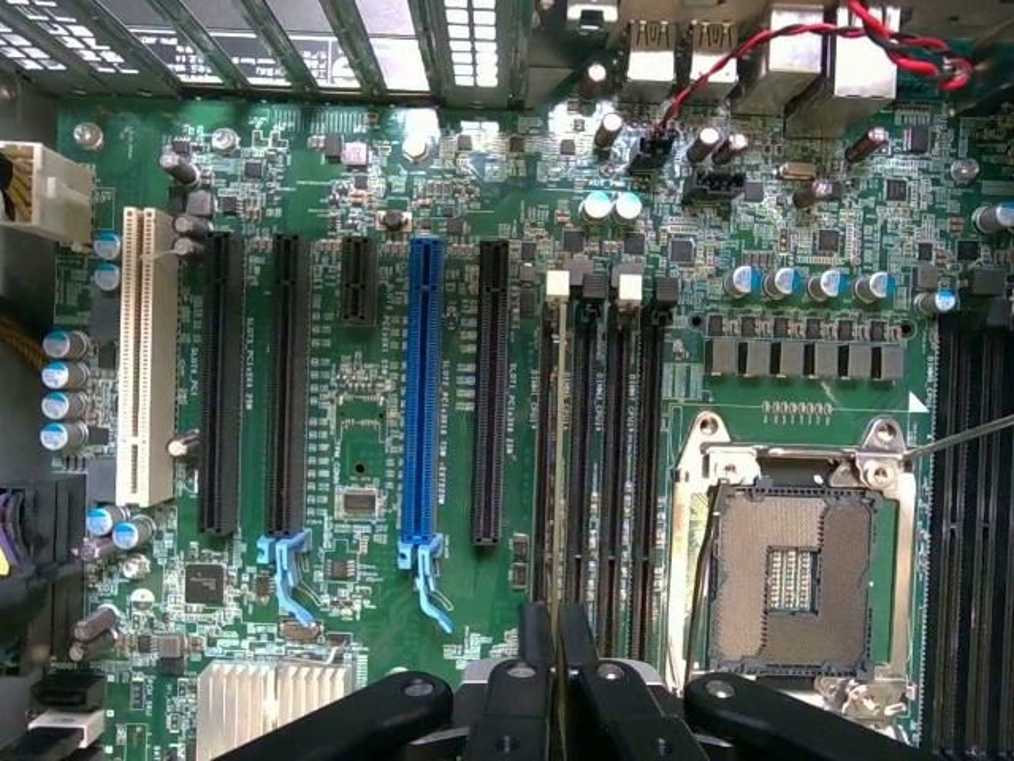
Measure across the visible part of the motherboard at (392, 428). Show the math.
Actual size ≈ 27.1 cm
Opposite edges: (53, 430), (932, 427)
Size in the image = √((932 − 53)² + (430 − 427)²) = 879 px
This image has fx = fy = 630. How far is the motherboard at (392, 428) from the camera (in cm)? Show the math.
Depth = focal length × actual size ÷ size in the image = 630 × 27.1 ÷ 879 = 19.4 cm
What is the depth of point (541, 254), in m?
0.194
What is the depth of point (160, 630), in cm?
19.4
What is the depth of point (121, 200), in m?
0.192
